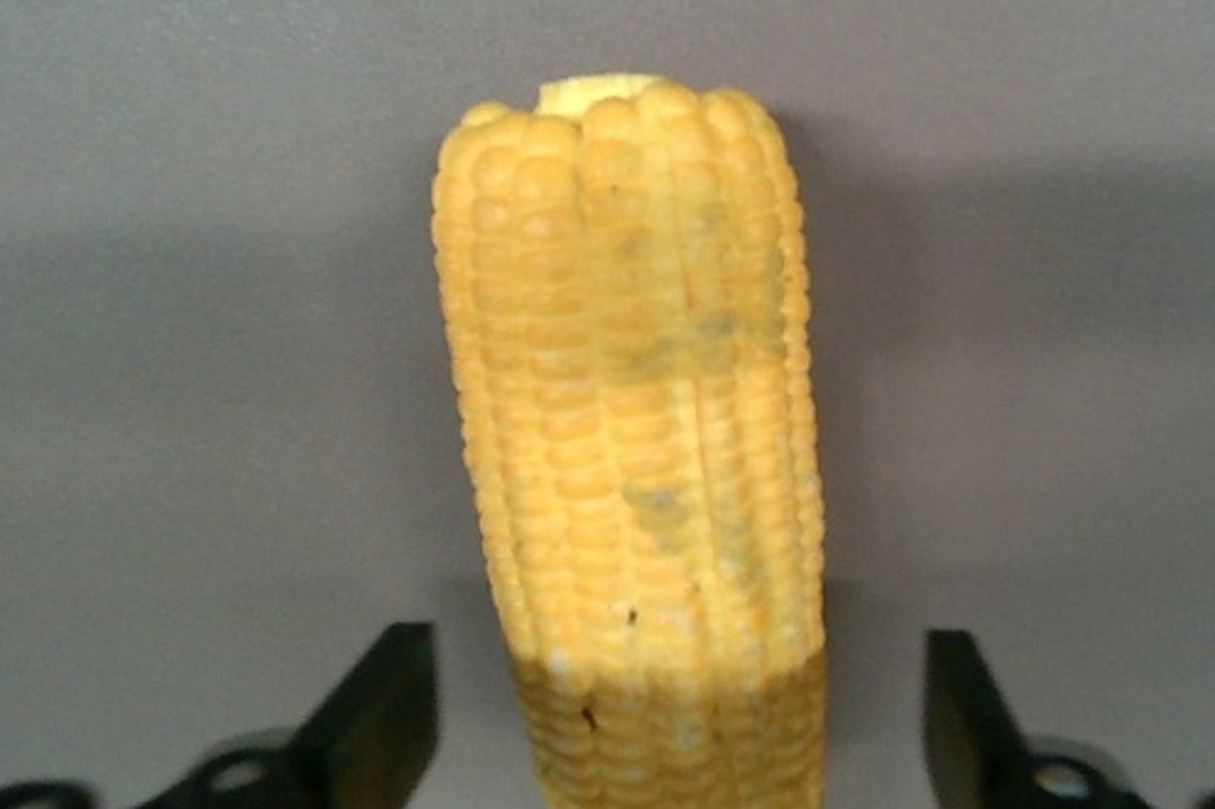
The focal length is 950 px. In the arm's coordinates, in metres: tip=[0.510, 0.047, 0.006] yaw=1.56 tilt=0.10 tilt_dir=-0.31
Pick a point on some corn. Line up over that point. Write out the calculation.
Corn: at (616, 224)
Spot straight below the gripper: (688, 660)
Error right in the picture ≈ -0.004 m
Error up in the picture ≈ 0.080 m
Picture right, in the arm's axes = (cos(yaw), sin(yaw)) = (cos(1.56), sin(1.56)) = (0.011, 1.000)
Picture up, in the arm's axes = (-sin(yaw), cos(yaw)) = (-1.000, 0.011)
Move = error right × picture right + error up × picture up = -0.004 × (0.011, 1.000) + 0.080 × (-1.000, 0.011) = (-0.080, -0.003) m
Goal = tip + move = (0.510, 0.047) + (-0.080, -0.003) = (0.430, 0.044) m
Distance to move = √((-0.080)² + (-0.003)²) = 0.080 m
Lined up already (within 0.02 m)? 0.080 ≥ 0.02, so no
